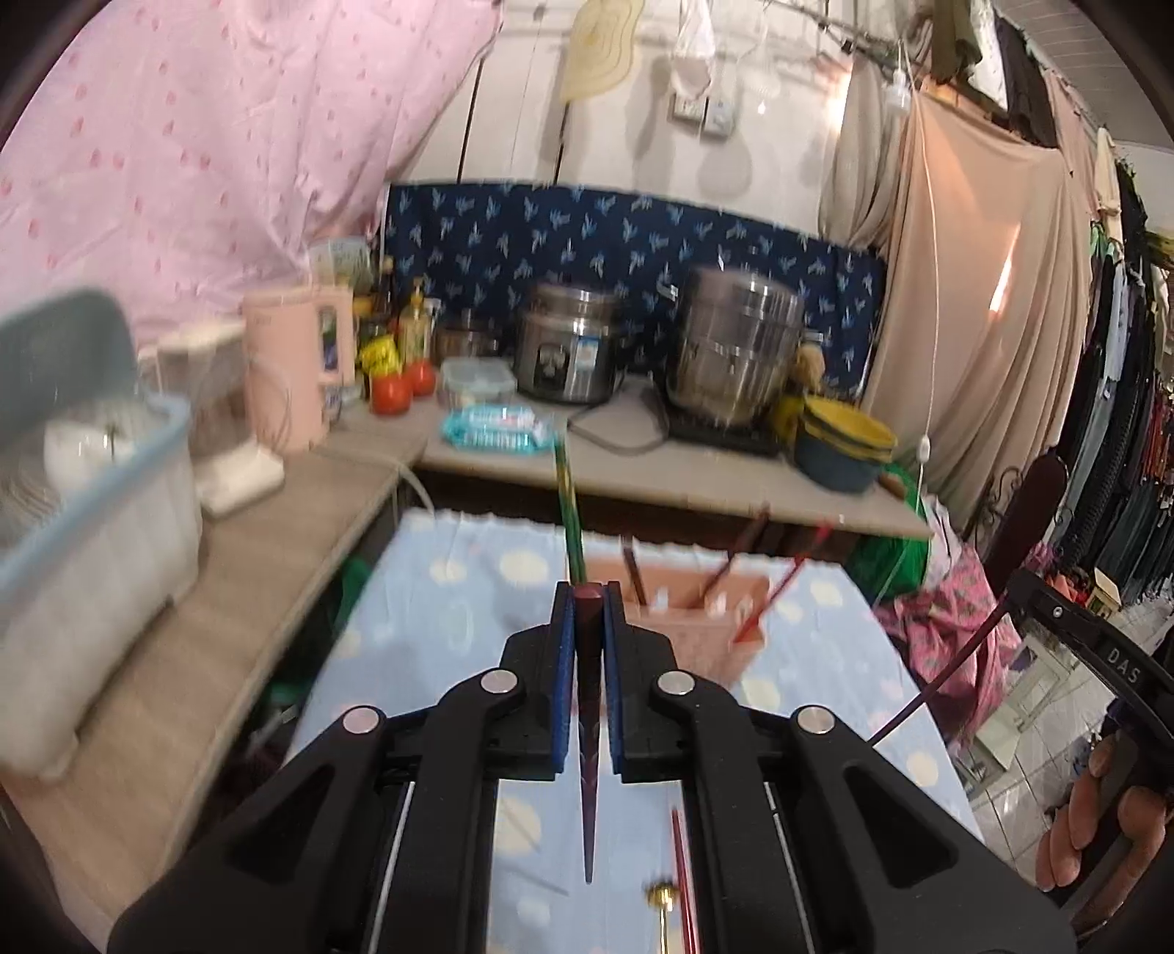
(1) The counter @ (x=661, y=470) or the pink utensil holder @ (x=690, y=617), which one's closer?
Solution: The pink utensil holder, by the look of it.
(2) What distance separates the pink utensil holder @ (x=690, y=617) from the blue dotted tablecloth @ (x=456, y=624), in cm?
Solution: They're about 25.3 cm apart.
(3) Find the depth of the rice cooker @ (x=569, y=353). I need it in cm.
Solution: Roughly 93.8 cm.
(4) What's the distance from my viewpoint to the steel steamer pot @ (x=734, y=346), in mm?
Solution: Somewhere near 851 mm.
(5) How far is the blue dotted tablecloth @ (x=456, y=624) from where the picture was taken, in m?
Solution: The camera is 0.444 m from the blue dotted tablecloth @ (x=456, y=624).
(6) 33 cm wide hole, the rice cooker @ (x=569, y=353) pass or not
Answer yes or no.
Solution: yes
